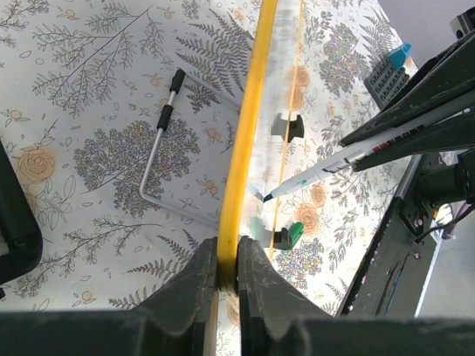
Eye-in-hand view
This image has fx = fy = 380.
The gripper must shift which way to line up with the marker, left or right?
Right for the marker.
In the approach direction, what's the distance between the fingertips and the marker?
70 millimeters.
please estimate depth for the yellow strip at [230, 221]
I'd say 121 millimeters.
